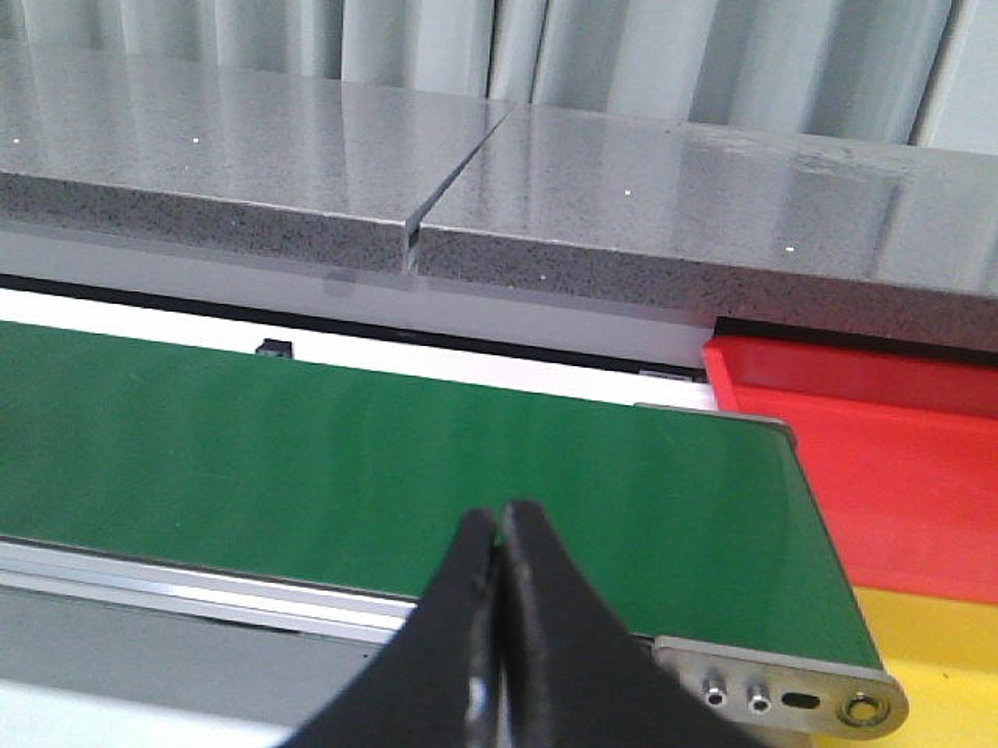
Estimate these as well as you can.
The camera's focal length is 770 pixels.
The sideways and vertical offset from the gripper's axis to the yellow tray at pixel x=937, y=642 is 19 cm to the right and 16 cm down.
Along where the gripper points, the separation between its tips and the yellow tray at pixel x=937, y=642 is 17 cm.
